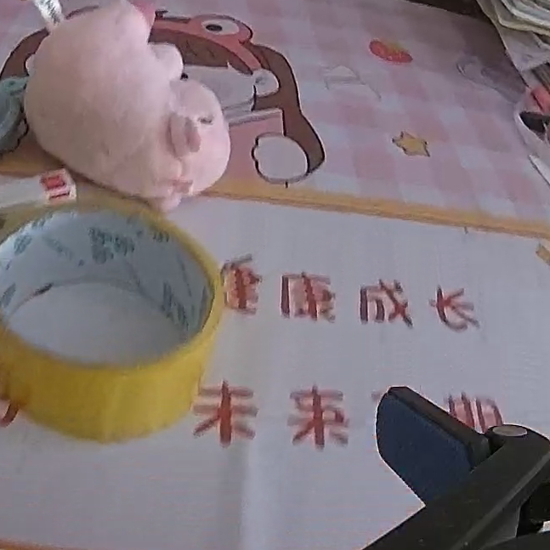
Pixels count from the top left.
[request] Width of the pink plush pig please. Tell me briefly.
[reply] From the image, the width of the pink plush pig is estimated at 73 mm.
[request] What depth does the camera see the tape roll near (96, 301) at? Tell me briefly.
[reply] The distance between the lens and the tape roll near (96, 301) is 266 mm.
